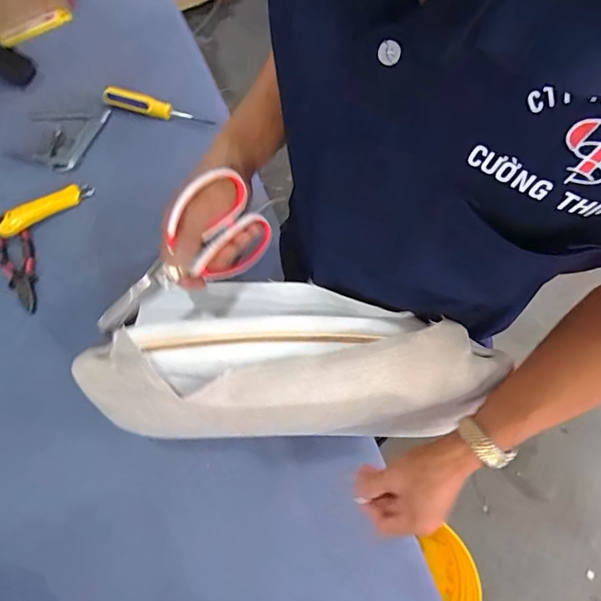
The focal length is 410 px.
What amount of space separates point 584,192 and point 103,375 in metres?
0.405

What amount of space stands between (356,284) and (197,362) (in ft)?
0.566

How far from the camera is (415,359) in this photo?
37.6cm

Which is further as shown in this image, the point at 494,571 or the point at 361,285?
the point at 494,571

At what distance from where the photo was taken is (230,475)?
0.557 m

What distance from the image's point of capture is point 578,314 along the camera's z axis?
14.40 inches

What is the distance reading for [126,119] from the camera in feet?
2.340

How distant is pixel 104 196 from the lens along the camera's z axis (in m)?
0.681

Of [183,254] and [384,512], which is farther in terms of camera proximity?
[384,512]

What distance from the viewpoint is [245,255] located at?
0.427 metres

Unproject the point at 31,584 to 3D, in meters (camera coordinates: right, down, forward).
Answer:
(-0.359, 0.380, 0.512)

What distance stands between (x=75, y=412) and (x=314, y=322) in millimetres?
428

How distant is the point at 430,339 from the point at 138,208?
544mm

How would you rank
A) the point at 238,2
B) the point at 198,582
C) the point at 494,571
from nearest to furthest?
the point at 198,582 < the point at 494,571 < the point at 238,2

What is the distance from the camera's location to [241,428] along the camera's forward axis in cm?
48.4

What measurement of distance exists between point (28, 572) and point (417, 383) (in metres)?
0.575

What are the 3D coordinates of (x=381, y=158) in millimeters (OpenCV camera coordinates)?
(53, -92, 274)

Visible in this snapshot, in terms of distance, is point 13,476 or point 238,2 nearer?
point 13,476

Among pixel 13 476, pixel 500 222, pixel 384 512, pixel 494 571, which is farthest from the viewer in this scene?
pixel 494 571

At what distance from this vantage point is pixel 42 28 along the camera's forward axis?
0.759 m

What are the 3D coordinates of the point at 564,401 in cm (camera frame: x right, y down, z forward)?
(22.7, 8.8, 34.6)

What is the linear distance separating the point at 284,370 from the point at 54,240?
0.481m

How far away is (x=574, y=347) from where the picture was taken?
34.6 cm
